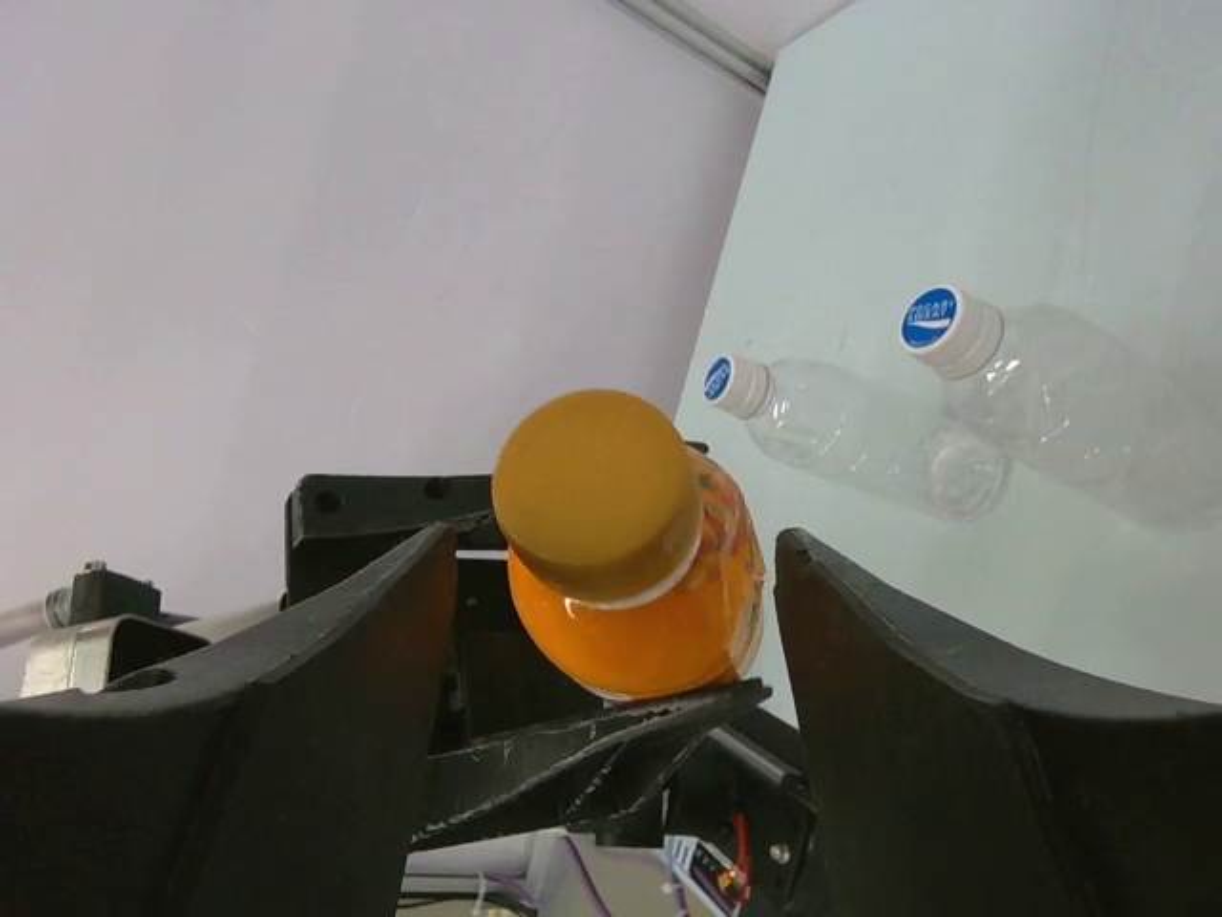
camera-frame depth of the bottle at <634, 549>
13.4 centimetres
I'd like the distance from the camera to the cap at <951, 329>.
27.0 centimetres
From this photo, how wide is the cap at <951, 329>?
3.5 centimetres
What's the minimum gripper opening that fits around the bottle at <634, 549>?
6.3 centimetres
